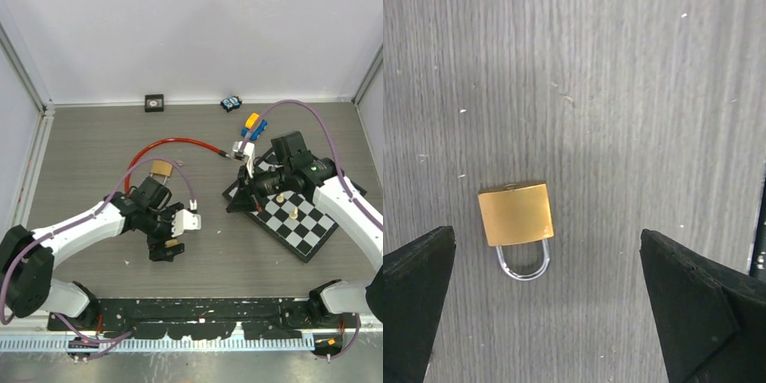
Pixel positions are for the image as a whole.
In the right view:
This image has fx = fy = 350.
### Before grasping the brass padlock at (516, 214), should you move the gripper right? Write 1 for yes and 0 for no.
0

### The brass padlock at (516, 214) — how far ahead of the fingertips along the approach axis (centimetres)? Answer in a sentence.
The fingertips would come level with the brass padlock at (516, 214) after a forward move of 2.6 centimetres.

